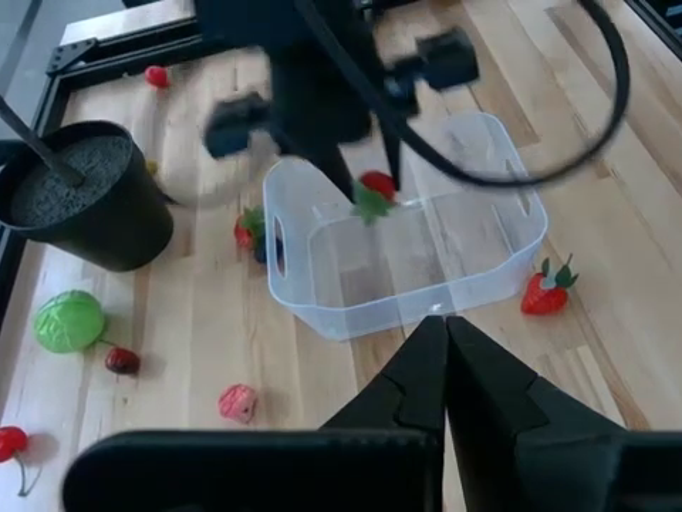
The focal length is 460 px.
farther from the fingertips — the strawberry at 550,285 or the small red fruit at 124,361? the small red fruit
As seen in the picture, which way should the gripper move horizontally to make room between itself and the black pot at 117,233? right
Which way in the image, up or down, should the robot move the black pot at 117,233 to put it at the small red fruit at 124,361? down
